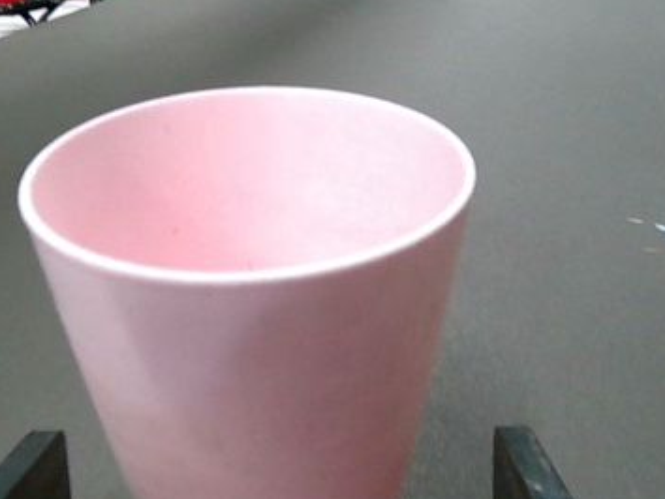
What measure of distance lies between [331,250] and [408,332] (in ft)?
0.165

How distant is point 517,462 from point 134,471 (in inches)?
2.75

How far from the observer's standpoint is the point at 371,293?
0.101 m

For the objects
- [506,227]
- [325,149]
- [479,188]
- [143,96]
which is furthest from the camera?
[143,96]

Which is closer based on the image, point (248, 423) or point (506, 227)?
point (248, 423)

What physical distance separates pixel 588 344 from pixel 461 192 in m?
0.118

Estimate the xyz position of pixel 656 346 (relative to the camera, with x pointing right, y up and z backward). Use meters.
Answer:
(0.093, -0.028, -0.211)

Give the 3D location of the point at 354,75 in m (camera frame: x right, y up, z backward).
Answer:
(0.013, 0.104, -0.428)

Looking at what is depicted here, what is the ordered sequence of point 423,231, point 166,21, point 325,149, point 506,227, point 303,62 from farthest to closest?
point 166,21 → point 303,62 → point 506,227 → point 325,149 → point 423,231

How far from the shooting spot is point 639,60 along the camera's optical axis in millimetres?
455

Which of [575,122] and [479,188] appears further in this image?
[575,122]

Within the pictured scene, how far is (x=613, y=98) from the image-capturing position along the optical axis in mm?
395

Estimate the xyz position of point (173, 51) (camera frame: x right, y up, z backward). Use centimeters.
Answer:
(-10.5, 13.1, -47.3)

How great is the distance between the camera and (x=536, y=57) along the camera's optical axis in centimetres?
46.4

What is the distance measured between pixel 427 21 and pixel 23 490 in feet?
1.579

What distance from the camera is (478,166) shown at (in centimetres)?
31.8

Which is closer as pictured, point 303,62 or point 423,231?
point 423,231

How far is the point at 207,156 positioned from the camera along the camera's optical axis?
156mm

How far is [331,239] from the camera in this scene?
160 millimetres

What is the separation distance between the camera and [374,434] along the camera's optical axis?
125 millimetres

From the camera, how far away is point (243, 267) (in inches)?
6.51

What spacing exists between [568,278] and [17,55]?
1.282ft

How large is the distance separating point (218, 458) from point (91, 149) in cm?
6.3
